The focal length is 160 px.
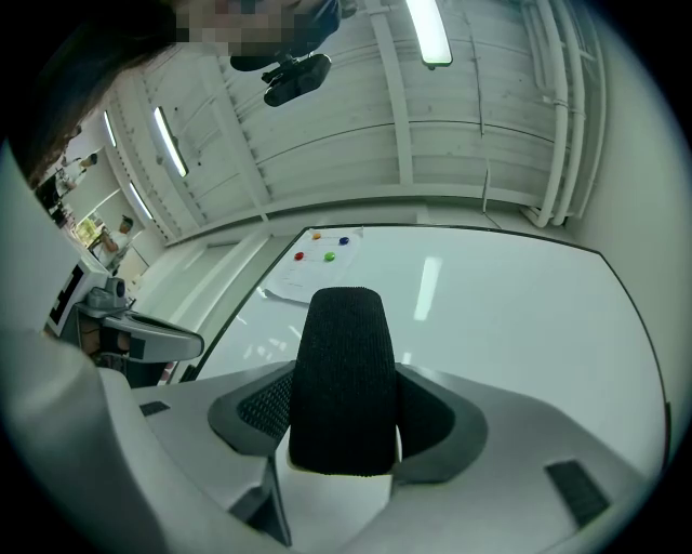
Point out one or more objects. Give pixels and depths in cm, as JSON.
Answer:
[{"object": "black eraser", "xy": [343, 379], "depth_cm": 7.9}]

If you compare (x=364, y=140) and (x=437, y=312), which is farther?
(x=364, y=140)

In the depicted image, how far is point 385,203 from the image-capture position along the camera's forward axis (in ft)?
4.666

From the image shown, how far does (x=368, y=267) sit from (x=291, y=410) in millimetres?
325

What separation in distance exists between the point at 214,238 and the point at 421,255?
3.248m

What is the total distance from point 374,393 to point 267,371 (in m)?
0.059

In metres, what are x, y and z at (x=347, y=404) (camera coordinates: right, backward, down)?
(0.001, -0.070, 0.062)

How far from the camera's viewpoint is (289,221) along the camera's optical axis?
1698mm

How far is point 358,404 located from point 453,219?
1435 mm

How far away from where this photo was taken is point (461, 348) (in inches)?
7.93

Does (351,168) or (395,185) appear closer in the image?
(395,185)

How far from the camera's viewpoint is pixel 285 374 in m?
0.079

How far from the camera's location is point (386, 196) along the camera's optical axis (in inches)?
51.64

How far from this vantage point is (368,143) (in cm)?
118.3

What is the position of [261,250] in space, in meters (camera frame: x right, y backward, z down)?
(-0.978, -1.734, -0.342)

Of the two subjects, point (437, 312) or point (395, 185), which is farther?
point (395, 185)

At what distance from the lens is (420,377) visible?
0.074 meters

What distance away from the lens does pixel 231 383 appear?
0.060 metres
